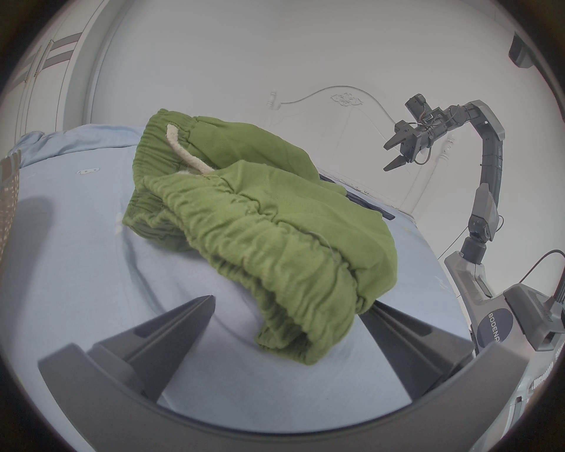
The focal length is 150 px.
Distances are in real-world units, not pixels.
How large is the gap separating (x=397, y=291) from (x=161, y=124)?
0.288 metres

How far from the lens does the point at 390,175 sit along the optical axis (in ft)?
2.480

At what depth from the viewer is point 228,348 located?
65 mm

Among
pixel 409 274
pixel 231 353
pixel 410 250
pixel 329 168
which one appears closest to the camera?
pixel 231 353

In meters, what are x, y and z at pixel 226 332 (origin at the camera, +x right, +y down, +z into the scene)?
(-0.032, 0.061, 0.072)

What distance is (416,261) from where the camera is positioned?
24.3 cm

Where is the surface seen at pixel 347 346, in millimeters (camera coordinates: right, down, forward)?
(44, 82, 81)

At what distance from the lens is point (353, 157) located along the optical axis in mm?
870

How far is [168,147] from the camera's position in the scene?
3.65 inches

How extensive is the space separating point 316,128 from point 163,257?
46.48 inches

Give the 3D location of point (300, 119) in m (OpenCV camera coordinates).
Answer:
(0.134, -0.807, 1.027)

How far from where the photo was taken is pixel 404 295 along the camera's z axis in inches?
5.54

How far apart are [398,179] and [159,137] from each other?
3.340ft

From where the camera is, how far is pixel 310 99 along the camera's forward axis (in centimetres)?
93.3

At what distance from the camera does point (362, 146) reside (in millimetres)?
820

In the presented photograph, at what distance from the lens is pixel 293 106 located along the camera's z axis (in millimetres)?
1027

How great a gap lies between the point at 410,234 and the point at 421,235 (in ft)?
0.571

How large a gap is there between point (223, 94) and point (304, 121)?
1.004m

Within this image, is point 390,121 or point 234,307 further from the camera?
point 390,121

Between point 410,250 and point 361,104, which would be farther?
point 361,104

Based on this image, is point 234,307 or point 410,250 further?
point 410,250

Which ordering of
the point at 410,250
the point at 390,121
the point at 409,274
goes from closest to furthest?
the point at 409,274
the point at 410,250
the point at 390,121

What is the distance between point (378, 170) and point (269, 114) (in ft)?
3.376
